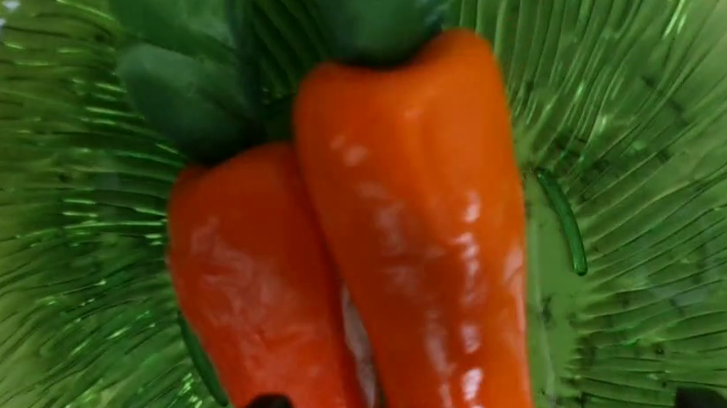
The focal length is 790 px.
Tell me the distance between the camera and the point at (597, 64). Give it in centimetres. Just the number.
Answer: 16.9
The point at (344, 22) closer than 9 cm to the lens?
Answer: no
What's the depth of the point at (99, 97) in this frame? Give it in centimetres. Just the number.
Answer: 19.1
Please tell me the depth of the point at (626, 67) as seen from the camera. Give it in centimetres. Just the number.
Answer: 16.6
